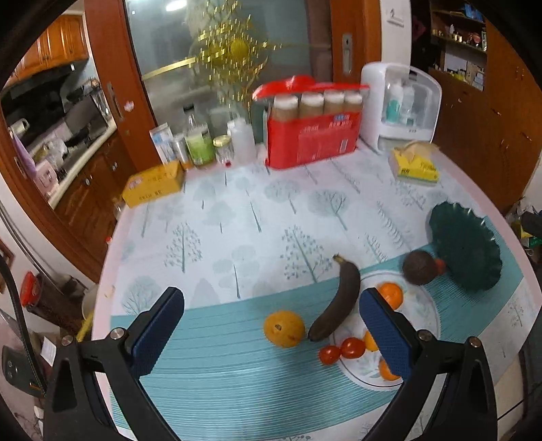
The front-to-back separation from the dark overripe banana located at x=337, y=302 back to the spot at pixel x=174, y=257 is 113 mm.
The spot at pixel x=305, y=407 sits 193 mm from the camera.
From the viewpoint, the spot at pixel x=144, y=195 is farther than the spot at pixel x=250, y=379 by approximately 276 mm.
In camera coordinates, the spot at pixel x=137, y=178 has a depth of 529 mm.
By my estimate, the spot at pixel x=274, y=186 is 501 mm from the camera.
The camera depth at the spot at pixel x=317, y=114 is 445 mm.
As the crow flies, the dark overripe banana located at x=337, y=302 to the spot at pixel x=137, y=178 is 608 mm.
